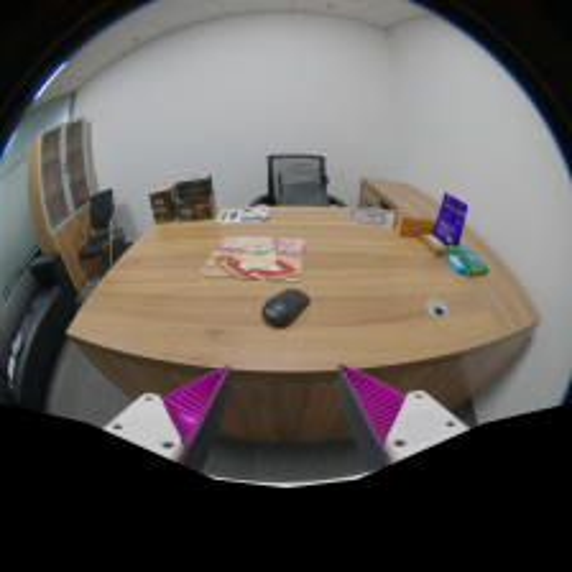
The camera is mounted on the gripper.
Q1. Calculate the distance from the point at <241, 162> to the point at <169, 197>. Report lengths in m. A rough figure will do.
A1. The Euclidean distance from the point at <241, 162> to the point at <169, 197> measures 1.3m.

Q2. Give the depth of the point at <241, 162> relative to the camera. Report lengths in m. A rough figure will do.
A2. Looking through the camera, the point at <241, 162> is about 1.8m away.

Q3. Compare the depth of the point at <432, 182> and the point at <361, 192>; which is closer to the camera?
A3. Measured from the camera, the closer of the point at <432, 182> and the point at <361, 192> is the point at <432, 182>.

